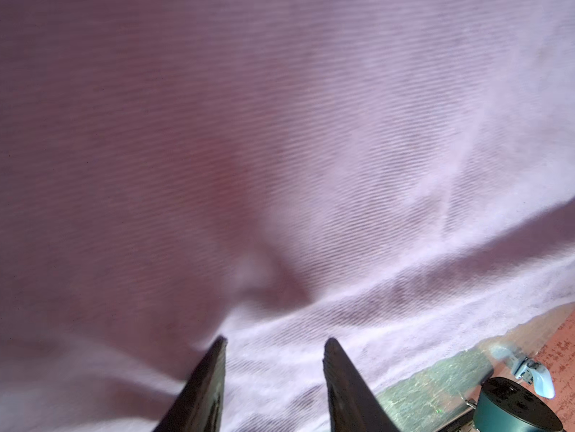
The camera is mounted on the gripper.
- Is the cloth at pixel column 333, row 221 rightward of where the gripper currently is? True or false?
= True
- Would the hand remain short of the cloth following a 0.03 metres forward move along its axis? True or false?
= False
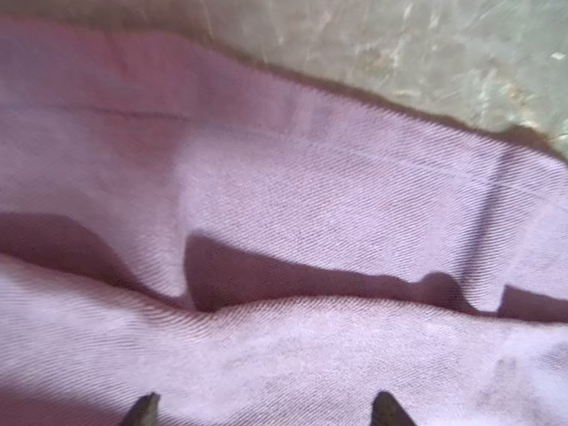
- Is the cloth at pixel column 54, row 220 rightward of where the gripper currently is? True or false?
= False
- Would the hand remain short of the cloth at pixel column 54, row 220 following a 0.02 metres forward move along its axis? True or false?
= True
